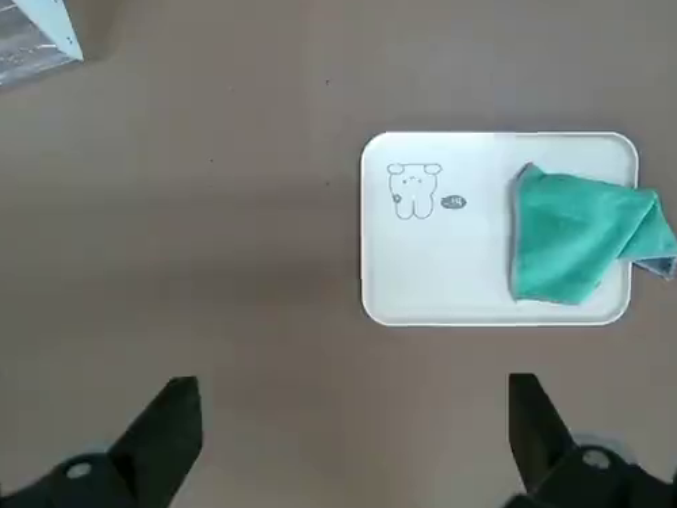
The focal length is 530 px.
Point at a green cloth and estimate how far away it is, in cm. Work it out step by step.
Location: (577, 225)
Edge pixels: (515, 233), (676, 238)
Size in the image = sqrt((676 - 515)**2 + (238 - 233)**2) = 161 px
Real size ~ 17.4 cm
Distance from the camera = focal length * real size / size in the image = 530 * 17.4 / 161 = 57.3 cm
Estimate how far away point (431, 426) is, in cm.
62.4
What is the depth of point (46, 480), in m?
0.095
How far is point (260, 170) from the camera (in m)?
0.587
